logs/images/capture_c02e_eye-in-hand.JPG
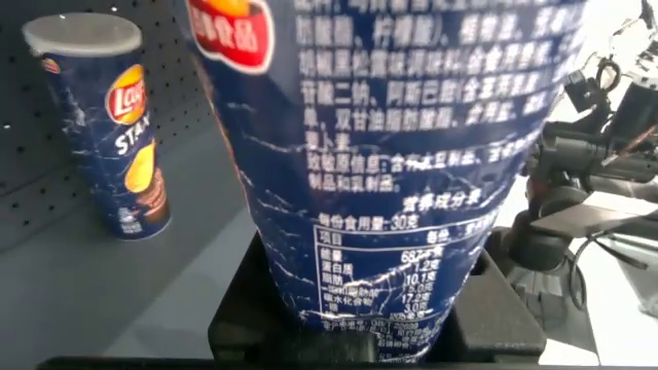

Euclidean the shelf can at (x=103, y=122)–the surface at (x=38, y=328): 180 mm
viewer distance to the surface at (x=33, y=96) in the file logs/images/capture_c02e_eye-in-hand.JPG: 287 mm
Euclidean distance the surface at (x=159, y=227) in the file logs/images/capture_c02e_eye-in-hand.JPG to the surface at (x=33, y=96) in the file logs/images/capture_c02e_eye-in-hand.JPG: 160 mm
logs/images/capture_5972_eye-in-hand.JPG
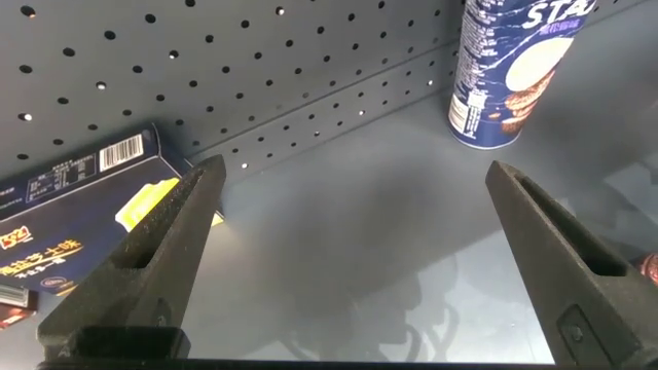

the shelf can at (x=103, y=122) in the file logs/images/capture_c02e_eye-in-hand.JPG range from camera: 249 mm
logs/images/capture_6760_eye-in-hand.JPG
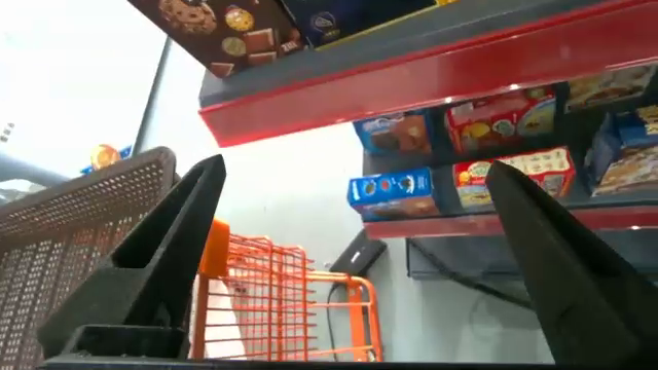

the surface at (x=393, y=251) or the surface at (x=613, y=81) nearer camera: The surface at (x=613, y=81)
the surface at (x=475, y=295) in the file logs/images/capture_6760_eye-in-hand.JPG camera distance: 944 mm
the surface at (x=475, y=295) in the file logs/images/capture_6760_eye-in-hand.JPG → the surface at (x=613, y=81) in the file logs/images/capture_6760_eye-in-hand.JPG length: 655 mm
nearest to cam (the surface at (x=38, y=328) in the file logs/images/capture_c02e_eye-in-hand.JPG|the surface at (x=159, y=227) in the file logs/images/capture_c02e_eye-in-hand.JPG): The surface at (x=38, y=328) in the file logs/images/capture_c02e_eye-in-hand.JPG
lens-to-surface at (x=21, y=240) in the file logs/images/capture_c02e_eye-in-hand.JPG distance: 324 mm
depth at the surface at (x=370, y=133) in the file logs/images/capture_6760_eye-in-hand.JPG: 626 mm
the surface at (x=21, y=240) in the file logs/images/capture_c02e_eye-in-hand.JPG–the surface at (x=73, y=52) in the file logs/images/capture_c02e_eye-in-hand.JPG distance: 226 mm
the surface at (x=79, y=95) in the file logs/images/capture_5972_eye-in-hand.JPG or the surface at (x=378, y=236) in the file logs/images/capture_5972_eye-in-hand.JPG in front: The surface at (x=79, y=95) in the file logs/images/capture_5972_eye-in-hand.JPG
